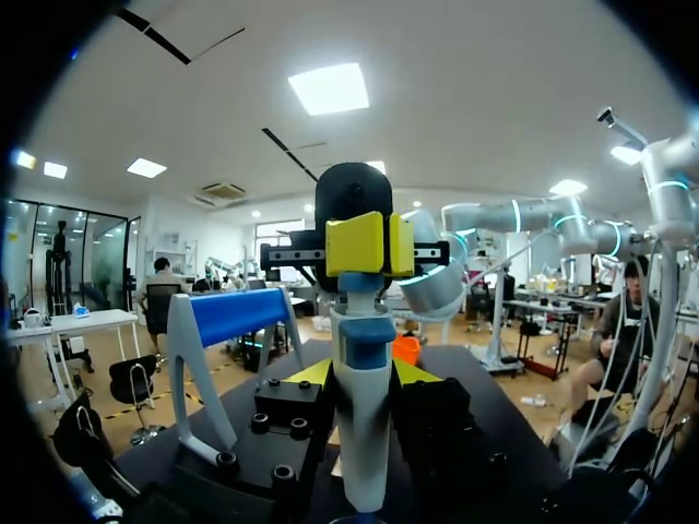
In terms of distance to the camera, between pixel <280, 131> and pixel <518, 175> the larger belongs to pixel <518, 175>.
From the lens, pixel <536, 322> is about 3.4 metres away.
Between pixel <230, 141> and pixel <206, 120>, the lens is nearest to pixel <206, 120>.
The distance from the camera to pixel <495, 312> comes out to 2.3 metres.
Along the camera's viewing axis, pixel <269, 155> is 2.7 metres out.
